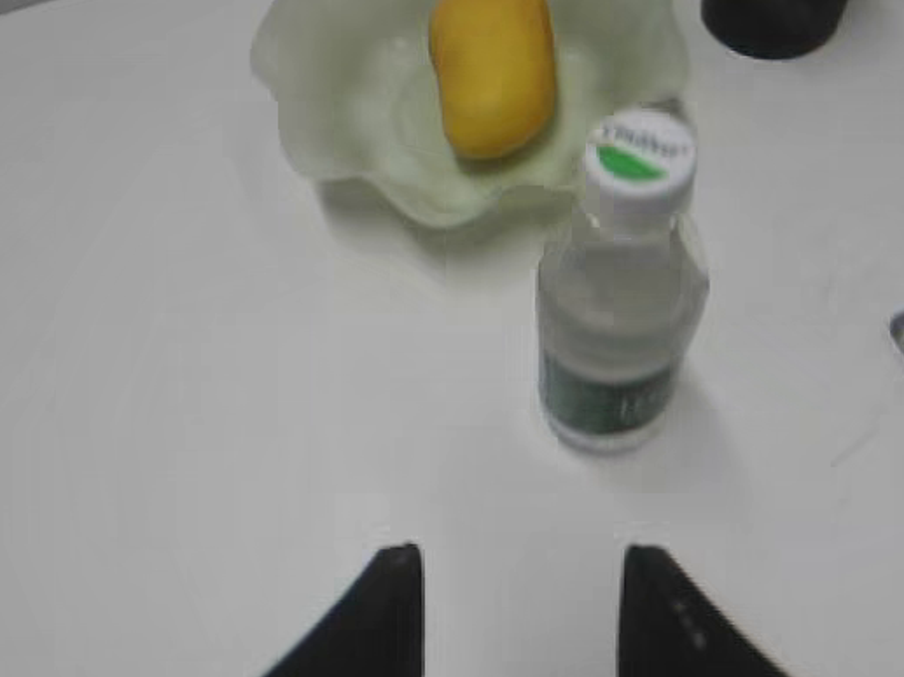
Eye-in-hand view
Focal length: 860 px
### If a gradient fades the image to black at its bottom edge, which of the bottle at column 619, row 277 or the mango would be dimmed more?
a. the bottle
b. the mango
a. the bottle

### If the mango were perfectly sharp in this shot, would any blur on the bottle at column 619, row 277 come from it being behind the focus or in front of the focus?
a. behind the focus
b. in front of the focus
b. in front of the focus

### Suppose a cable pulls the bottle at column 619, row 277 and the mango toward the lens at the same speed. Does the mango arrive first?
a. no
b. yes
a. no

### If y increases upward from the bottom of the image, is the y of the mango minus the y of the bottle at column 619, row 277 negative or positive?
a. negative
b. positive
b. positive

